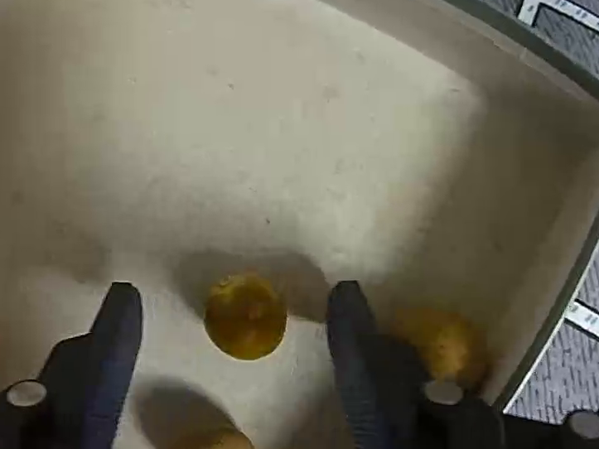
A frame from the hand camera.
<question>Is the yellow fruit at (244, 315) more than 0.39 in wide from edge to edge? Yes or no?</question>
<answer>yes</answer>
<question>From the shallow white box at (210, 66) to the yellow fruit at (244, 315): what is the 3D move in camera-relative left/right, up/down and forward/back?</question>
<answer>right 0 in, down 3 in, back 1 in</answer>
